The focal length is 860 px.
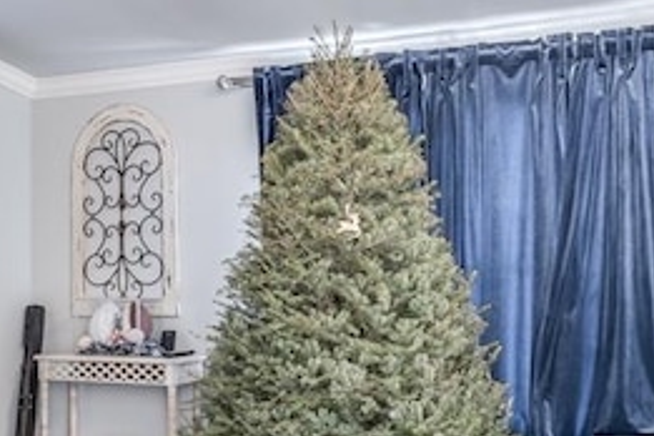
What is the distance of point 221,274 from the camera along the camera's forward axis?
425 centimetres

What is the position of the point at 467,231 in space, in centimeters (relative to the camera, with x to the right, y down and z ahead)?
(60, 6, 362)

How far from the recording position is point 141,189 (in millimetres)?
4476

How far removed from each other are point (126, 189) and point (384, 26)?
158cm

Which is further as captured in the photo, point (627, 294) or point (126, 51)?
point (126, 51)

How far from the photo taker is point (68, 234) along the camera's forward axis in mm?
4587

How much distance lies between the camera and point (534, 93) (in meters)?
3.58

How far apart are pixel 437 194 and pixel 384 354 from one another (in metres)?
0.99

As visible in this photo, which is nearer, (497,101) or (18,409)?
(497,101)

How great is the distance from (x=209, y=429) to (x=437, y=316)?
91 centimetres

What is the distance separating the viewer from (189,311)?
428 cm

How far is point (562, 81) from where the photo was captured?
11.6 ft

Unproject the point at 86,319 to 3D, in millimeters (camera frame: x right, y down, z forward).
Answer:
(-1230, 534, 4485)

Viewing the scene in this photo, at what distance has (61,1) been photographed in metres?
3.67

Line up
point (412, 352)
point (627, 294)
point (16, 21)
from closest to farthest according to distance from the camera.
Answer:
point (412, 352) < point (627, 294) < point (16, 21)

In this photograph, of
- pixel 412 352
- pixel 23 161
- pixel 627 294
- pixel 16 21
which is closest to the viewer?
pixel 412 352

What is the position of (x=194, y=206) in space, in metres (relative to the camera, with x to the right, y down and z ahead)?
(-0.65, -0.04, 4.33)

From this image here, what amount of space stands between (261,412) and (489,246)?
1298 millimetres

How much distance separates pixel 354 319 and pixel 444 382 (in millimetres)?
373

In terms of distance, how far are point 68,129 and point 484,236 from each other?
2.33 metres

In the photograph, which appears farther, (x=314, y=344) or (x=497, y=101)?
(x=497, y=101)

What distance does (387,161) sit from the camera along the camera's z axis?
3014 millimetres

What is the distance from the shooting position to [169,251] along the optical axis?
14.3ft
